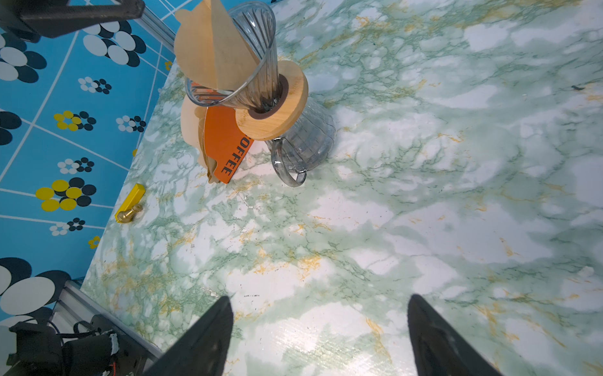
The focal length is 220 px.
From where the camera stands, is the surface at <321, 368> or the surface at <522, 238> closer? Answer: the surface at <522, 238>
Is the surface at <374, 264> less than 10 centimetres away from where the picture was taken? Answer: no
How far away does the surface at <569, 361> sit from the point where this was shot? Answer: 15.5 centimetres
